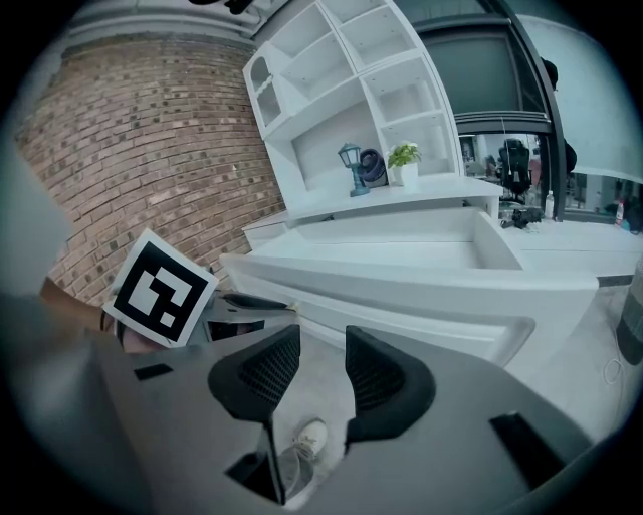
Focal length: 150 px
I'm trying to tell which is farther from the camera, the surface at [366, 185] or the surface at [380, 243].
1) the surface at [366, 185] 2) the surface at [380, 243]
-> 1
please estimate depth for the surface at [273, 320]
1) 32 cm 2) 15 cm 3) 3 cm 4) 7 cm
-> 2
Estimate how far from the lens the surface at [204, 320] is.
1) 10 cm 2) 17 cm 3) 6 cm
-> 1
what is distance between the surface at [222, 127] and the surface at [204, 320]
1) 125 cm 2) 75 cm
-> 1
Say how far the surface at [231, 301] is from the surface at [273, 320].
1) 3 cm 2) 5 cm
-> 2
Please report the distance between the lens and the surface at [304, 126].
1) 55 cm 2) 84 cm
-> 2
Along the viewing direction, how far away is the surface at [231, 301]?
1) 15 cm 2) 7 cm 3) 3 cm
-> 1
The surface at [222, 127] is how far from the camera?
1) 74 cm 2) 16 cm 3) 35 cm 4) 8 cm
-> 1
